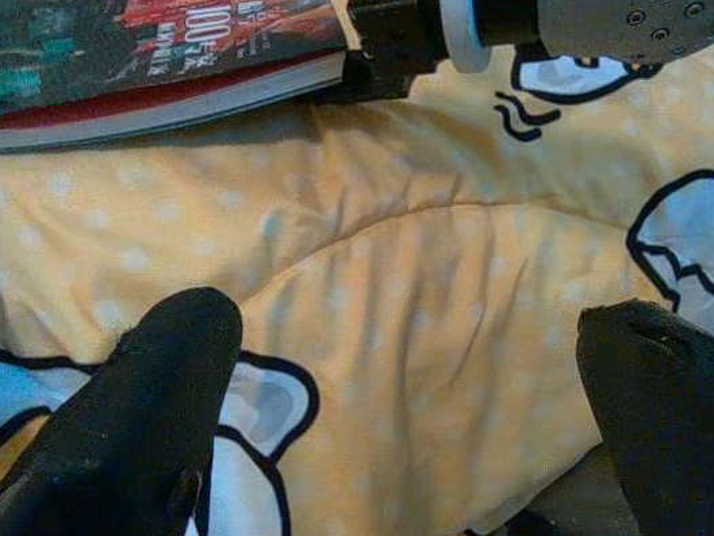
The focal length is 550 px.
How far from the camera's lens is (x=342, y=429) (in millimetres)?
257

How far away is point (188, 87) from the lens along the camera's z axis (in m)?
0.26

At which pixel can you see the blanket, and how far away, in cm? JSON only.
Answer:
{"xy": [440, 279], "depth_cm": 27.0}

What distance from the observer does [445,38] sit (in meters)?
0.20

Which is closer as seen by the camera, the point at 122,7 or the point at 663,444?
the point at 663,444

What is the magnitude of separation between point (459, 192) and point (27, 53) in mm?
225

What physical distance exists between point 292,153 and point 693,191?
0.745 feet

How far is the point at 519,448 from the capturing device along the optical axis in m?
0.30

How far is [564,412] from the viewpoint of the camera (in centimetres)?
30.6

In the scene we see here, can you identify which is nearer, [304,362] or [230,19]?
[304,362]

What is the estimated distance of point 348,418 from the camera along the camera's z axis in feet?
0.84

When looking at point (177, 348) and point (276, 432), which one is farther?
point (276, 432)

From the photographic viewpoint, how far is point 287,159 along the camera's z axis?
270 millimetres

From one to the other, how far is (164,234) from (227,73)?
0.08 meters

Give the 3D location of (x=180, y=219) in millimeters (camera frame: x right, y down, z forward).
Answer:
(-79, -22, 248)

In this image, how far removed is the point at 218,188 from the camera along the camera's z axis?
0.844 ft

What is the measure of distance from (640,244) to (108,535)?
30.8 centimetres

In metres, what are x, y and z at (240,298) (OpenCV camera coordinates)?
(-0.052, 0.014, 0.246)
